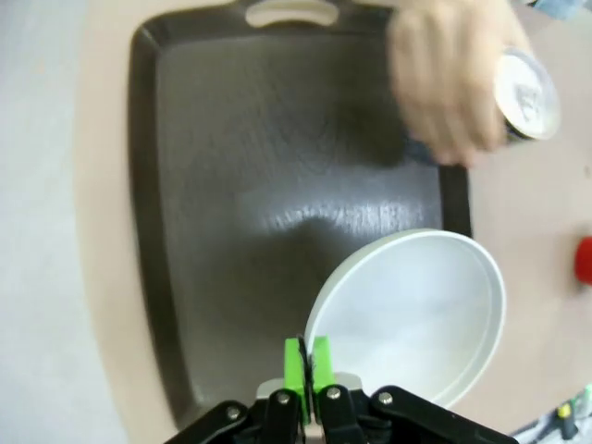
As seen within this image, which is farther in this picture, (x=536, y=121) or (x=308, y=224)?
(x=308, y=224)

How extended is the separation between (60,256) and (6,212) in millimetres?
85

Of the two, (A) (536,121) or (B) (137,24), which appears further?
(B) (137,24)

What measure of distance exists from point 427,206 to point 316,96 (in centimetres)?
14.2

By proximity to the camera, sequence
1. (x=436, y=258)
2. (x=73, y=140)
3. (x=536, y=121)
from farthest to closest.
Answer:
(x=73, y=140)
(x=536, y=121)
(x=436, y=258)

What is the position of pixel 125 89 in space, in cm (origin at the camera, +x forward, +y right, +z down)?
(25.3, -15.0, -12.2)

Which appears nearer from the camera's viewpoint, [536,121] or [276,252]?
[536,121]

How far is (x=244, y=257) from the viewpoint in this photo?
0.275 meters

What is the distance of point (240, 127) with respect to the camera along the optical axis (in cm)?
26.9

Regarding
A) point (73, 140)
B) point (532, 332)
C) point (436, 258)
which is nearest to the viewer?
point (436, 258)

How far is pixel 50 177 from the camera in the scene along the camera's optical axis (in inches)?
9.95

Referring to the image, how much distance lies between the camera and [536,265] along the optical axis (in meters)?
0.320

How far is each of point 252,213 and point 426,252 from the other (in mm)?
161

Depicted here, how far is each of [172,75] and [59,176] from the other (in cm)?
14.0

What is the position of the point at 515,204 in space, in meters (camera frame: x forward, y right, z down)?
(0.311, 0.240, -0.024)

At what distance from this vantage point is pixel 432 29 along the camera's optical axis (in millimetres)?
169

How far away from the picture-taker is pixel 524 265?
12.48 inches

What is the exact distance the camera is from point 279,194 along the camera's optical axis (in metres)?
0.276

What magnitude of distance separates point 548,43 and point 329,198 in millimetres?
396

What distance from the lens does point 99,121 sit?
0.252 meters

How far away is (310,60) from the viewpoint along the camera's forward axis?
0.274 metres

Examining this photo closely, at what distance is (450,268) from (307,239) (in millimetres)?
147

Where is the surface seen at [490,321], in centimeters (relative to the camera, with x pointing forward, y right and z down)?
(15.7, 10.6, 5.1)
